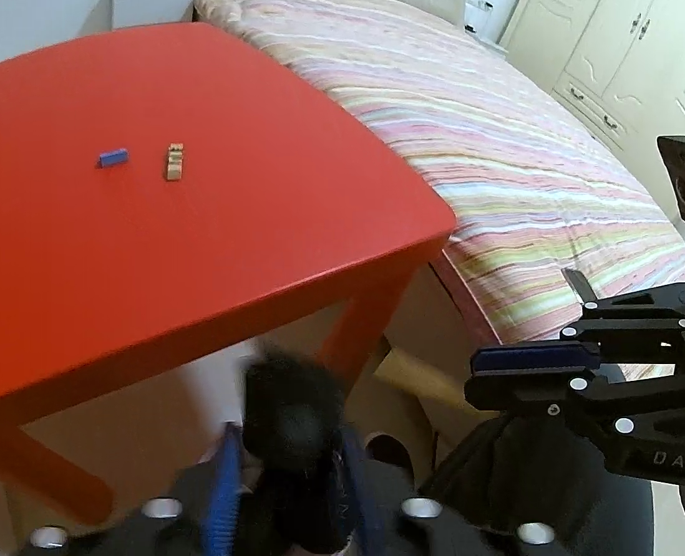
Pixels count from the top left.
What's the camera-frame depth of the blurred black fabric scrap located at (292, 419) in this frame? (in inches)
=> approximately 4 inches
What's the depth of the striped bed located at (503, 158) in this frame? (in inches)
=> approximately 28 inches
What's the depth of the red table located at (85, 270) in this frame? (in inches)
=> approximately 8 inches
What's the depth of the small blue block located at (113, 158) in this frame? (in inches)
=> approximately 11 inches
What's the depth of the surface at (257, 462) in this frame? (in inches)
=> approximately 4 inches
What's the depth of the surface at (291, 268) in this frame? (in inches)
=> approximately 10 inches
